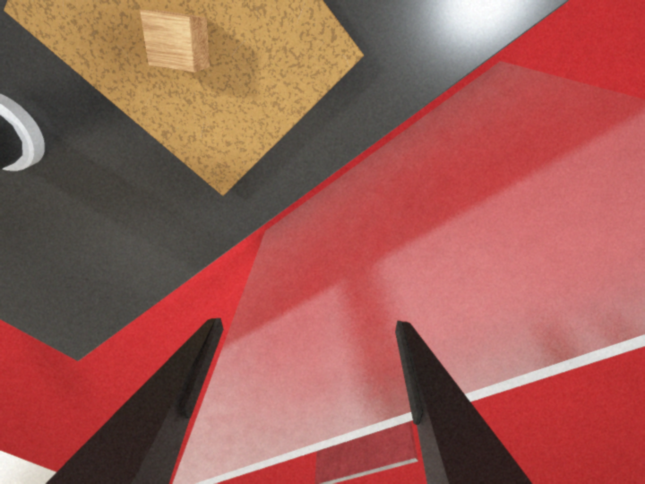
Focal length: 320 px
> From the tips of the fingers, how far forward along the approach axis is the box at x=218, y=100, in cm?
26.8 centimeters
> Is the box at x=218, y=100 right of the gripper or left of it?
left
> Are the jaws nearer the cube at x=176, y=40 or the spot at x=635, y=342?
the cube at x=176, y=40
